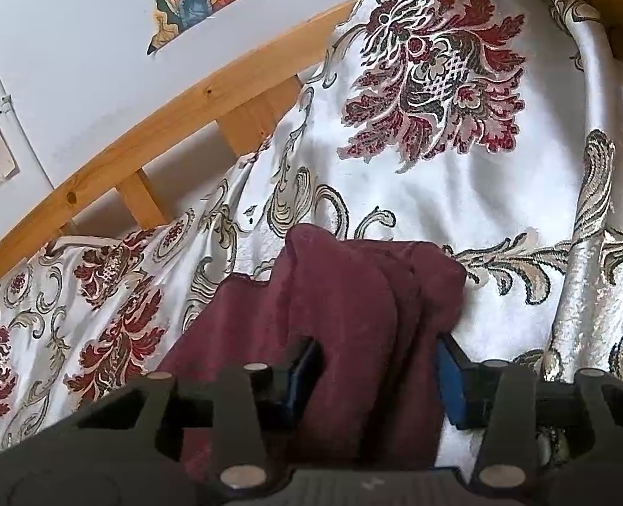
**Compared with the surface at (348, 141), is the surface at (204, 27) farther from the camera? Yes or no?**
yes

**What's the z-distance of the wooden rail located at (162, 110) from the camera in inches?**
21.3 in

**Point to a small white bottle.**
small white bottle not visible

